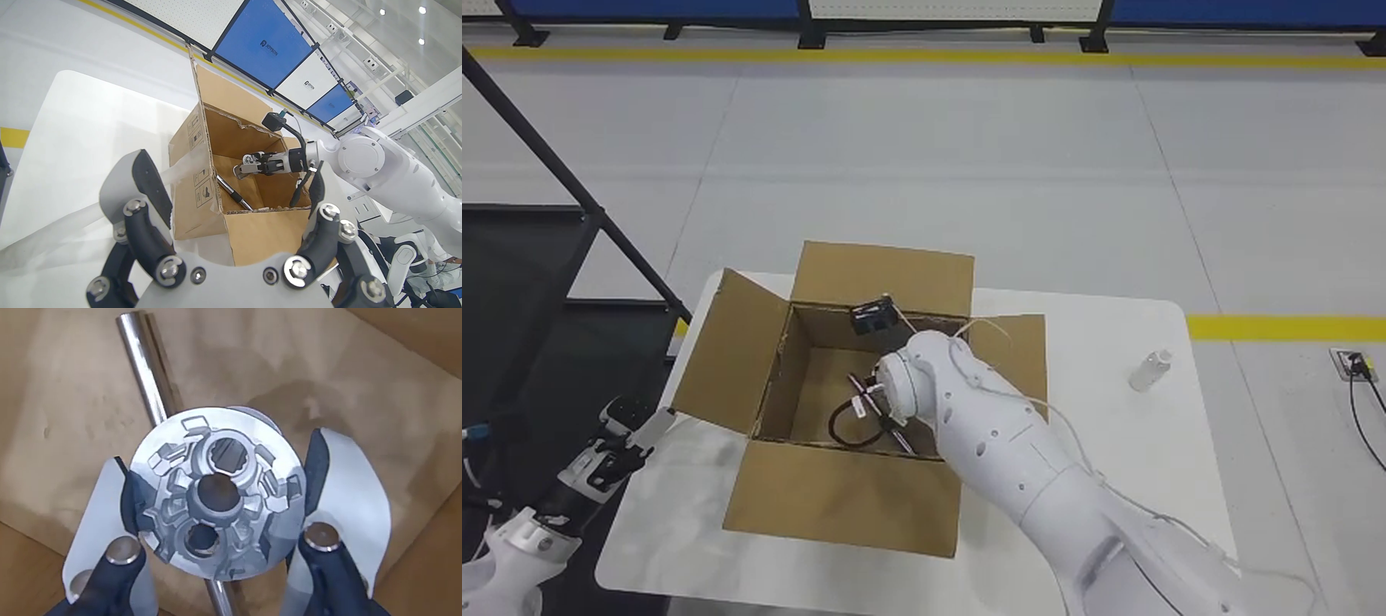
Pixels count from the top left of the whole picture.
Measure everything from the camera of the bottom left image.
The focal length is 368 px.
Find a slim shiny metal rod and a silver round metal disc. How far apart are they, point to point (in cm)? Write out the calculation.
Slim shiny metal rod: at (146, 369), depth ~ 18.9 cm
Silver round metal disc: at (214, 507), depth ~ 10.3 cm
Offset across the image ~ 6.6 cm
Depth offset = 18.9 - 10.3 = 8.6 cm
Straight-line distance = sqrt(offset across the image**2 + depth offset**2) = sqrt(6.6**2 + 8.6**2) = 10.8 cm
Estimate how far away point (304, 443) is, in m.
0.205
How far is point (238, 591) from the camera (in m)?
0.236
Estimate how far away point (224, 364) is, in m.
0.199
